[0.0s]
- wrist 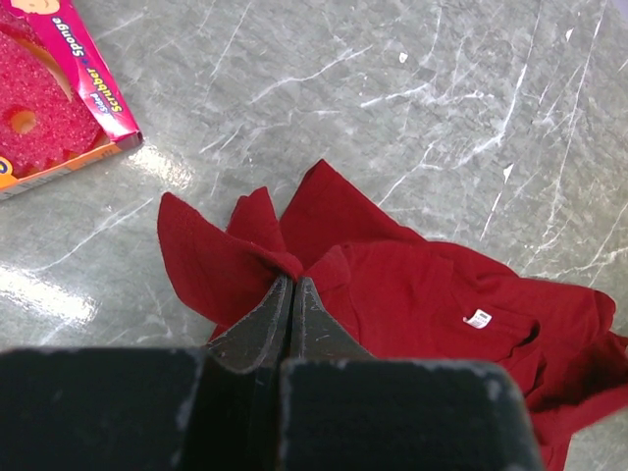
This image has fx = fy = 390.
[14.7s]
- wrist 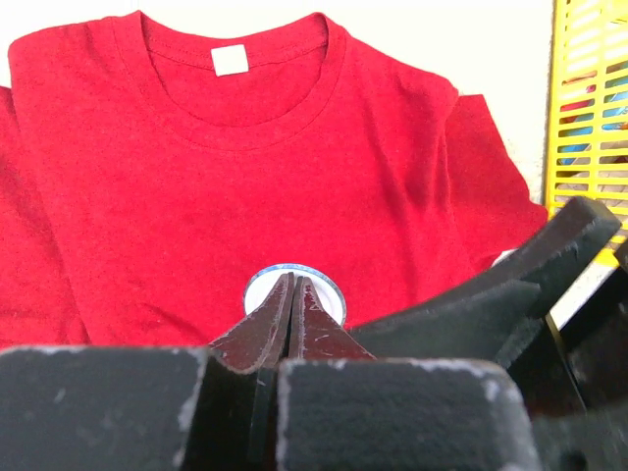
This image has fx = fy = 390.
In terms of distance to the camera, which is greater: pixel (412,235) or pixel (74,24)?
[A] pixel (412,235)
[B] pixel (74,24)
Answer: [A] pixel (412,235)
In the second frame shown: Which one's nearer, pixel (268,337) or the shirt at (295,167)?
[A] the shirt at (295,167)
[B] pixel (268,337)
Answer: [B] pixel (268,337)
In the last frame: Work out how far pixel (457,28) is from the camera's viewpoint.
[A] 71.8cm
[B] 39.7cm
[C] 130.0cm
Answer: [B] 39.7cm
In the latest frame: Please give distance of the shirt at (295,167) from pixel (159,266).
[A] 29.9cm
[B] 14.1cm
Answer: [B] 14.1cm
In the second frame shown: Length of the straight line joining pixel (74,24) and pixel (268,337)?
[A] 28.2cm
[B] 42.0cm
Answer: [A] 28.2cm
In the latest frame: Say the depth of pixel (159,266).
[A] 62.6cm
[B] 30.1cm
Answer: [B] 30.1cm
